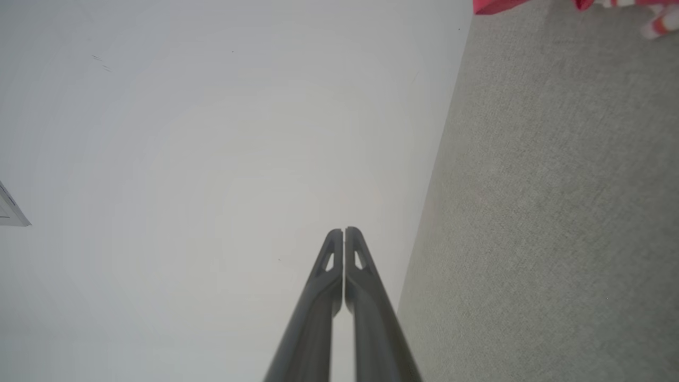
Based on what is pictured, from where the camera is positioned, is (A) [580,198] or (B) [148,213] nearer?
(A) [580,198]

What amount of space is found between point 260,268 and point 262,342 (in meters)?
0.290

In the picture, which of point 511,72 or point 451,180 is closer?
point 511,72

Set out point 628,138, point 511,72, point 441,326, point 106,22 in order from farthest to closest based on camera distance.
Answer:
point 106,22
point 441,326
point 511,72
point 628,138

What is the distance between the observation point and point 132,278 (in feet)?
2.184

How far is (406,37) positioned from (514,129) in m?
0.353

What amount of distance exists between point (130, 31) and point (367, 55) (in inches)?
16.94

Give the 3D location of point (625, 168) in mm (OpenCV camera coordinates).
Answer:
(141, -10, 123)

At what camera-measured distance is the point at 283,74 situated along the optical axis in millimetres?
499

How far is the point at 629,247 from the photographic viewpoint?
0.120 metres

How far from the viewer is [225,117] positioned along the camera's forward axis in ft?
1.708

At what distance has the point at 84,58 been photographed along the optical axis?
46.5 centimetres

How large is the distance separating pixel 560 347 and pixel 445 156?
24.0 centimetres

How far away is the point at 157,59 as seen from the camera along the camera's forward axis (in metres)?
0.471

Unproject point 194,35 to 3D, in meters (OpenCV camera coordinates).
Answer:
(-0.257, -0.276, 0.459)

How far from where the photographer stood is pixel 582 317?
0.142m

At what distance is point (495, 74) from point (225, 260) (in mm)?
672

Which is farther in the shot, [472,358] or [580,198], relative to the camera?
[472,358]

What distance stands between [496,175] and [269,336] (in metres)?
0.798

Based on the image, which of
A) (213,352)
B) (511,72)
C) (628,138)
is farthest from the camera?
(213,352)

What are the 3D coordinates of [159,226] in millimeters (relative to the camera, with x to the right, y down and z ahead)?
(-425, 86, 616)

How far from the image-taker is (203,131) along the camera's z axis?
0.530m

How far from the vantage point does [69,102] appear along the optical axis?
19.32 inches
